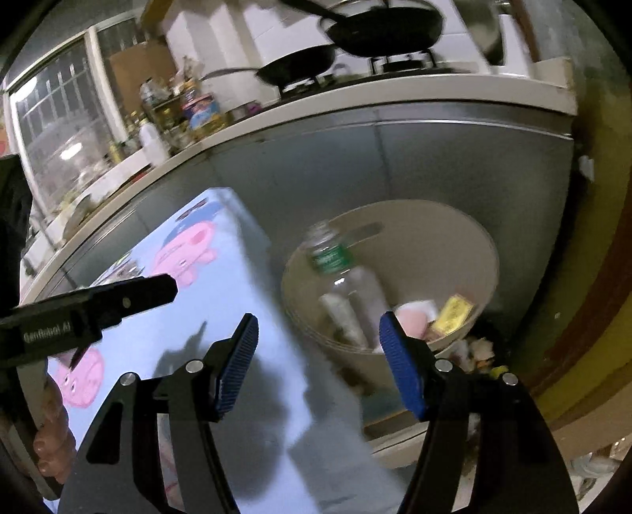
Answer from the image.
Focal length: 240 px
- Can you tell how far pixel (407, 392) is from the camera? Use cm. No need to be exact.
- 7 cm
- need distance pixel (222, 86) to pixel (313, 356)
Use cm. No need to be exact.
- 144 cm
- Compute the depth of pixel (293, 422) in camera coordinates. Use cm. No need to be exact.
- 12 cm
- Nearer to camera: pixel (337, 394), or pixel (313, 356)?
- Pixel (337, 394)
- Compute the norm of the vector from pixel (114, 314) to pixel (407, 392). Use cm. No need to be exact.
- 14 cm
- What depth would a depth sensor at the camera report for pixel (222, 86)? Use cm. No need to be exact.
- 102 cm
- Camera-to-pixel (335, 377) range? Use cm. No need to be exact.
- 15 cm
